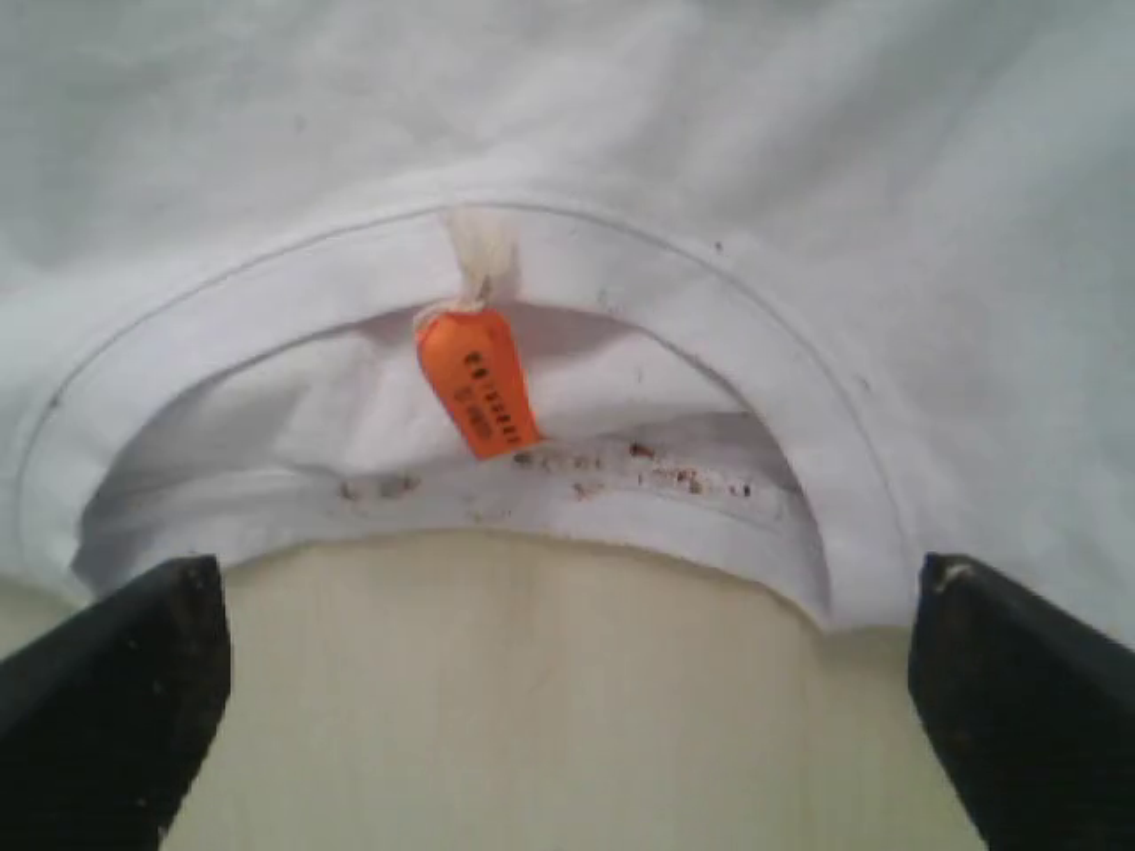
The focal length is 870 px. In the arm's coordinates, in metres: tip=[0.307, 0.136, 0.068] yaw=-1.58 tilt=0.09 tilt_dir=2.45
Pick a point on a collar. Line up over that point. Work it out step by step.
Collar: at (534, 266)
Spot straight below the gripper: (593, 364)
Offset right in the picture ≈ -0.013 m
Offset up in the picture ≈ 0.023 m
Picture right, in the arm's axes = (cos(yaw), sin(yaw)) = (cos(-1.58), sin(-1.58)) = (-0.009, -1.000)
Picture up, in the arm's axes = (-sin(yaw), cos(yaw)) = (1.000, -0.009)
Move = offset right × picture right + offset up × picture up = -0.013 × (-0.009, -1.000) + 0.023 × (1.000, -0.009) = (0.023, 0.013) m
New position = tip + move = (0.307, 0.136) + (0.023, 0.013) = (0.330, 0.149) m
Length of the move = √(0.023² + 0.013²) = 0.026 m
Lined up before moving (within 0.02 m)? 0.026 ≥ 0.02, so no
